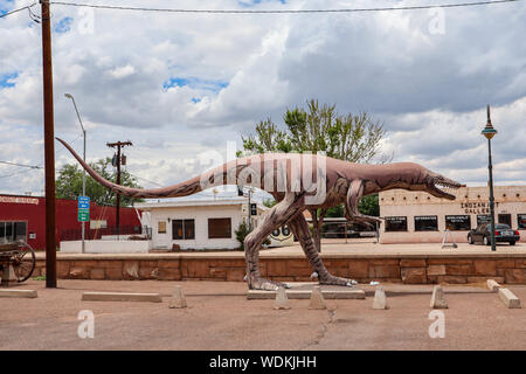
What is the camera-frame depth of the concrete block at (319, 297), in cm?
832.8
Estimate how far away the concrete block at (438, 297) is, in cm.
827.3
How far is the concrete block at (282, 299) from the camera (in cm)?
836.7
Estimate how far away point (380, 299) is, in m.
8.266
